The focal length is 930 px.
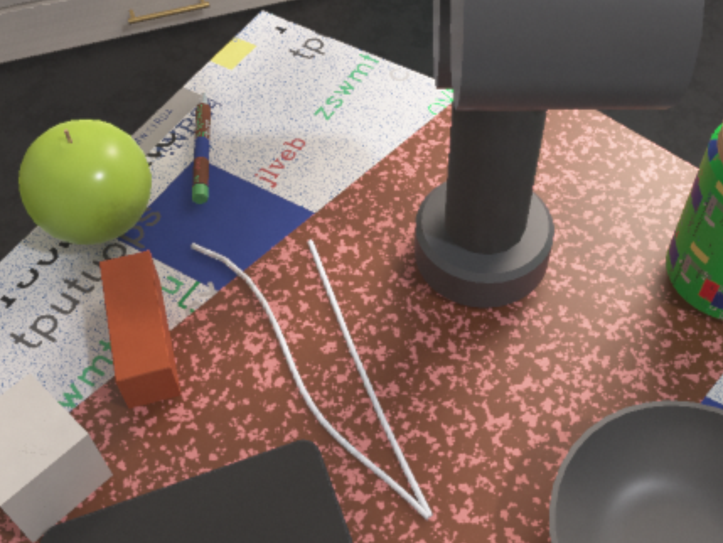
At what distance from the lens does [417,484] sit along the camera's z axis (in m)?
0.513

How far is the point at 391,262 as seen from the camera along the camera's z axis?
605mm

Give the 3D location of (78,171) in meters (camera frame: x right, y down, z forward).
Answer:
(-0.171, -0.061, 0.566)

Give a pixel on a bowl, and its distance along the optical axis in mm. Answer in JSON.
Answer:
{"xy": [696, 533], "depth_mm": 491}

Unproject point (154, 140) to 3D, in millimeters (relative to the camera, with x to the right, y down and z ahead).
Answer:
(-150, -95, 675)

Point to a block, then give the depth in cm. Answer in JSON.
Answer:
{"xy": [31, 456], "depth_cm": 47.8}

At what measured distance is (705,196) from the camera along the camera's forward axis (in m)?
0.515

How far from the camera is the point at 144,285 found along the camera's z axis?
22.00 inches

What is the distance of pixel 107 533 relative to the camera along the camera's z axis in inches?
19.61

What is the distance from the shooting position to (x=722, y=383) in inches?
21.53

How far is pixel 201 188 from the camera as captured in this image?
63.4cm

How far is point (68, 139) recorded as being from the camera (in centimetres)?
57.0

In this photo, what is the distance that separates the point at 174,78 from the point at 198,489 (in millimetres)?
1385
